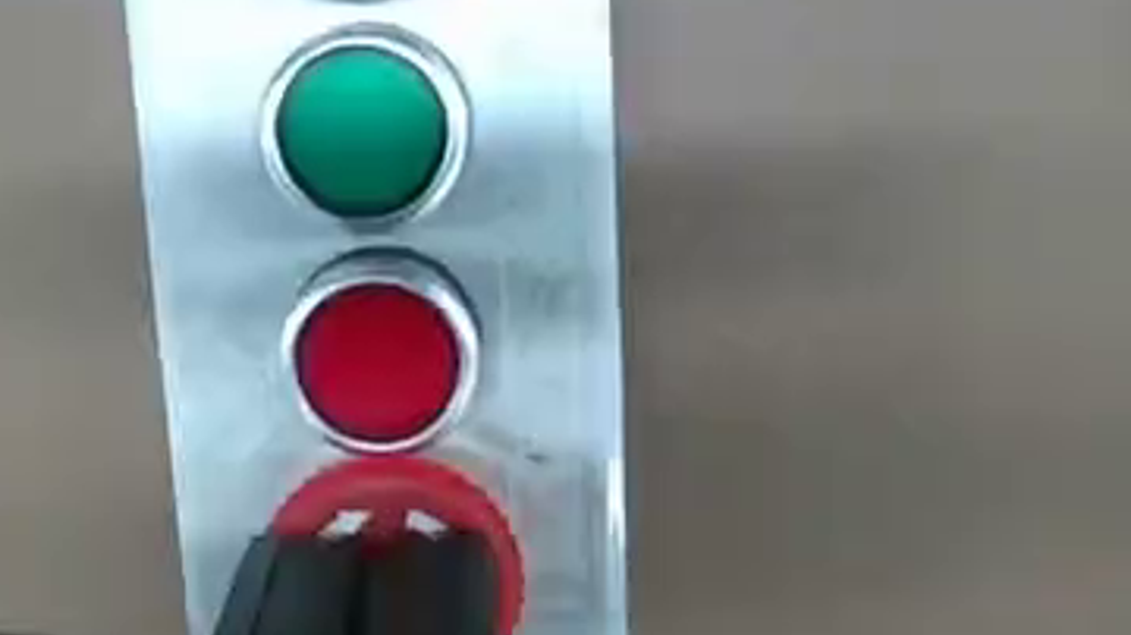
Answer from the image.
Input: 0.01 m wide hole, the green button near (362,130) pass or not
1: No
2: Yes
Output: 1
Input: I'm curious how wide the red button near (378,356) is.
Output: 0.024 m.
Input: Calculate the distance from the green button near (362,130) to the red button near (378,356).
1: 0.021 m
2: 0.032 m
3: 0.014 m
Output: 2
